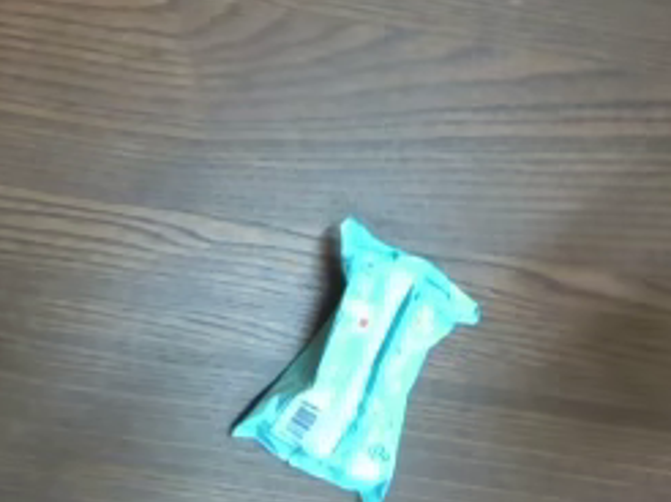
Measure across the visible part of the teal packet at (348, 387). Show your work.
Real size ≈ 12.2 cm
Edge pixels: (305, 470), (417, 258)
Apparent size = sqrt((417 - 305)^2 + (470 - 258)^2) = 240 px
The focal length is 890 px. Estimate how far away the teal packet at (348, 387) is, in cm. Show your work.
Distance from the camera = focal length * real size / apparent size = 890 * 12.2 / 240 = 45.2 cm
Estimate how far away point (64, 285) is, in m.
0.465
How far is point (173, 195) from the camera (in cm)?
47.6
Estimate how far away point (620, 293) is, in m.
0.494
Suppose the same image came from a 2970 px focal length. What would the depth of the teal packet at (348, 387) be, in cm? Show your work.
Distance from the camera = focal length * real size / apparent size = 2970 * 12.2 / 240 = 151.0 cm
